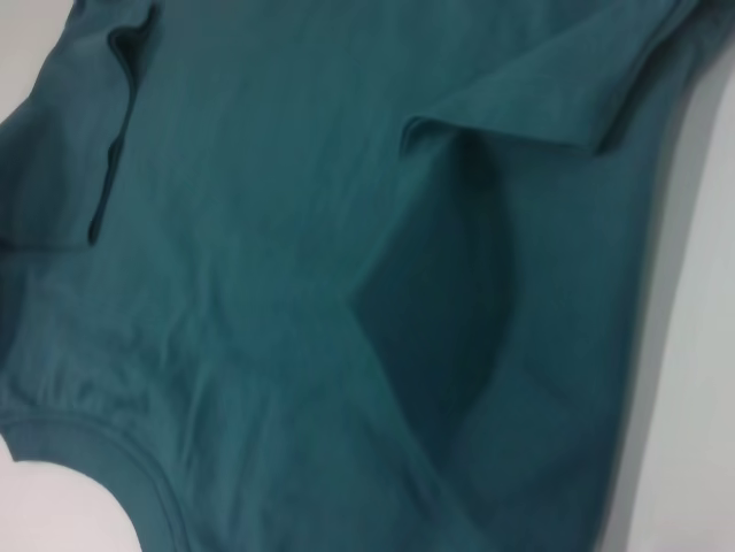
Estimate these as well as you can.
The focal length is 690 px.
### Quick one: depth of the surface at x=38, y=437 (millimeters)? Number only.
393

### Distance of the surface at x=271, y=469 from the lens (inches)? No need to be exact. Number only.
11

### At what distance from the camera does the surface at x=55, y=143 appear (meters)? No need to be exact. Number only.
0.48

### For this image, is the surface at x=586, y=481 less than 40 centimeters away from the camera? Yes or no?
yes

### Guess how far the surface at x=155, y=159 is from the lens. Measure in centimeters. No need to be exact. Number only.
42

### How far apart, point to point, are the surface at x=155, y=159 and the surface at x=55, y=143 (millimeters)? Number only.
108

